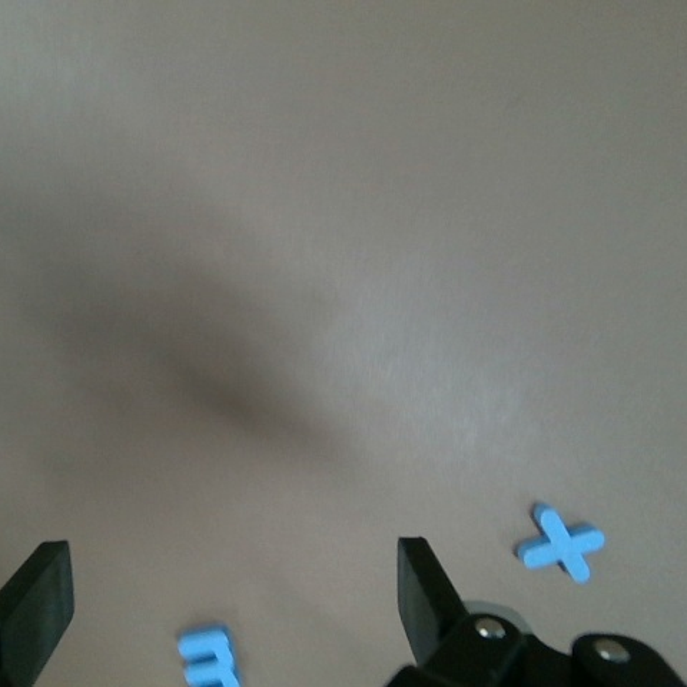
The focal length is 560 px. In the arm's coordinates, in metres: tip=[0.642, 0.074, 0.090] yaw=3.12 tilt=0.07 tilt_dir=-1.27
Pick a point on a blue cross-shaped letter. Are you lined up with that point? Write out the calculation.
Blue cross-shaped letter: pixel (563, 547)
Where the gripper would land: (251, 467)
Error right in the picture ≈ 0.141 m
Error up in the picture ≈ -0.037 m
Picture right, in the arm's axes = (cos(yaw), sin(yaw)) = (cos(3.12), sin(3.12)) = (-1.000, 0.022)
Picture up, in the arm's axes = (-sin(yaw), cos(yaw)) = (-0.022, -1.000)
Move = error right * picture right + error up * picture up = 0.141 * (-1.000, 0.022) + (-0.037) * (-0.022, -1.000) = (-0.140, 0.040) m
Target = tip + move = (0.642, 0.074) + (-0.140, 0.040) = (0.502, 0.114) m
Length of the move = sqrt((-0.140)^2 + 0.040^2) = 0.146 m
Lined up (within 0.02 m)? 0.146 >= 0.02, so no
